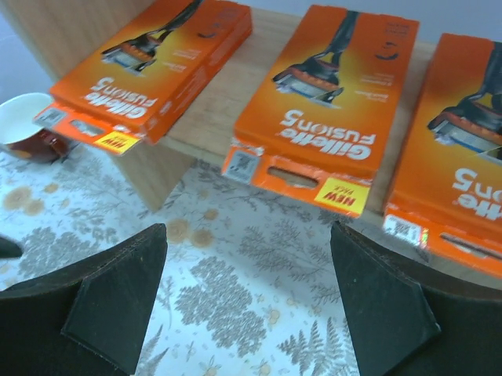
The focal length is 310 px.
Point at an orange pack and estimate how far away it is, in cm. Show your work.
Location: (316, 121)
Edges: (262, 83), (392, 121)
Size in pixels = √((392 − 262)² + (121 − 83)²) = 135 px
True size ≈ 9.9 cm
Depth = focal length × true size / size in pixels = 310 × 9.9 / 135 = 22.7 cm
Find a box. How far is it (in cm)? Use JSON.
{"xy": [445, 193], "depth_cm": 17.6}
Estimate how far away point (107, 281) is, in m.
0.088
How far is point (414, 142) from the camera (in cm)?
19.7
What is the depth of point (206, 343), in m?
0.361
